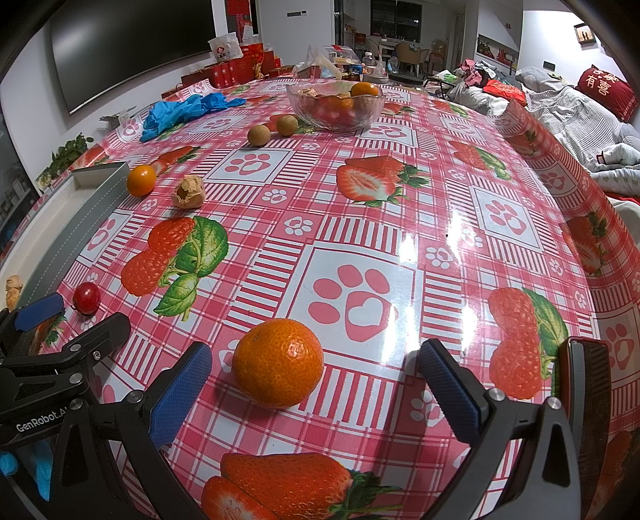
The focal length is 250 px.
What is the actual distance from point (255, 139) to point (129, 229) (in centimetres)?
15.8

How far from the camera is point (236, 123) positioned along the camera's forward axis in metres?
0.300

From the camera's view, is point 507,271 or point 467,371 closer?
point 467,371

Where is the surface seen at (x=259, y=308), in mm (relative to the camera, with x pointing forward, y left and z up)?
(129, 29, -19)

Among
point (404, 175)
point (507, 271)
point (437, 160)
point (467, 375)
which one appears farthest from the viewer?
point (437, 160)

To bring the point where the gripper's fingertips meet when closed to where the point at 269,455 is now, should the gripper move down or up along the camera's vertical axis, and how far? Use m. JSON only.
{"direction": "down", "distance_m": 0.043}

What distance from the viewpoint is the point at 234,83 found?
1619mm

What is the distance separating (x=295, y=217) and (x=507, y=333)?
160 mm

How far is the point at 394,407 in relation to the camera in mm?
95

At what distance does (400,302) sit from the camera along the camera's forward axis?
127 millimetres

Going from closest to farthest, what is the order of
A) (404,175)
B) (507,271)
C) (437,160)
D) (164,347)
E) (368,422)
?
(368,422) < (164,347) < (507,271) < (404,175) < (437,160)

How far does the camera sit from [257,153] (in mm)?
233

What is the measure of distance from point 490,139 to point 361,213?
336 millimetres

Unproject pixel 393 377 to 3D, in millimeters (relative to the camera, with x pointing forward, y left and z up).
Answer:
(104, -37, -49)

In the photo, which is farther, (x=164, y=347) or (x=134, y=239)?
(x=134, y=239)

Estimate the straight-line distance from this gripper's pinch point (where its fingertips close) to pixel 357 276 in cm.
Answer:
4.3

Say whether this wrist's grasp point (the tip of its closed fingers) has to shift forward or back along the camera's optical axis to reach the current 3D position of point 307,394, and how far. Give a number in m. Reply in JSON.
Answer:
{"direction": "back", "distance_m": 0.041}

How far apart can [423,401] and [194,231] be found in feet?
0.596

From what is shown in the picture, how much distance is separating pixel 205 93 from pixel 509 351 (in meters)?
0.766

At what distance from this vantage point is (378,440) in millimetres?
87

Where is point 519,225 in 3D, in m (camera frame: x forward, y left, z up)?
(0.164, -0.189, 0.044)

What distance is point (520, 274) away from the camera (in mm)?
134

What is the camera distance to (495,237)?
155 mm

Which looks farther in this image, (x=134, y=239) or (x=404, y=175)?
(x=404, y=175)

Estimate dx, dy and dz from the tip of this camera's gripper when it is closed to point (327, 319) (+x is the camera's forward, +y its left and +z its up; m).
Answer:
(-0.005, -0.006, 0.013)

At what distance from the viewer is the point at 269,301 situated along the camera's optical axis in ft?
0.431

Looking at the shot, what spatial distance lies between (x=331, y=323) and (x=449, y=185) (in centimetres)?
17.6
